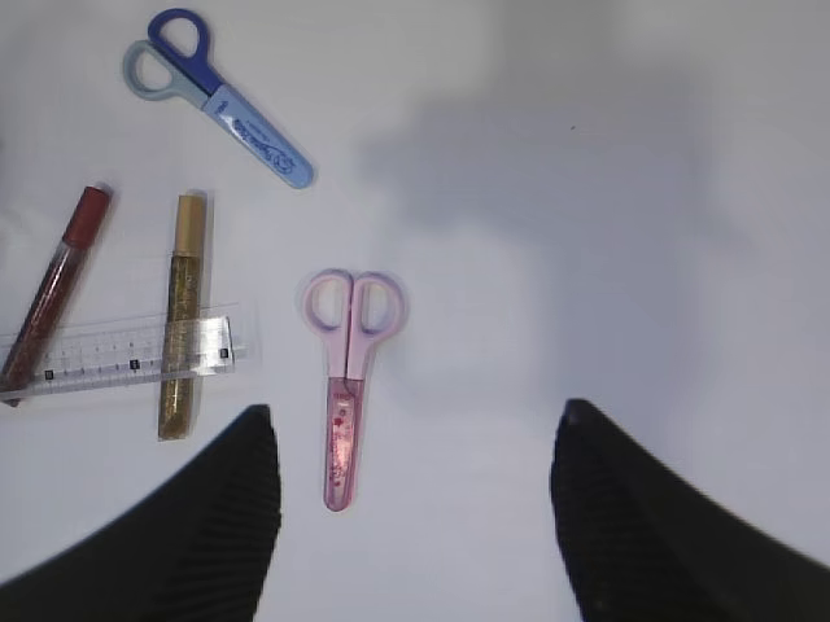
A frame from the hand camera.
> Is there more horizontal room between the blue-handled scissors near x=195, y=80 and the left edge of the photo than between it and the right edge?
no
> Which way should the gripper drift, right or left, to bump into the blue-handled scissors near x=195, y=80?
left
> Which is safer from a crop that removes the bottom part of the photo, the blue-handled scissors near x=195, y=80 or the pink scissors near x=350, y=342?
the blue-handled scissors
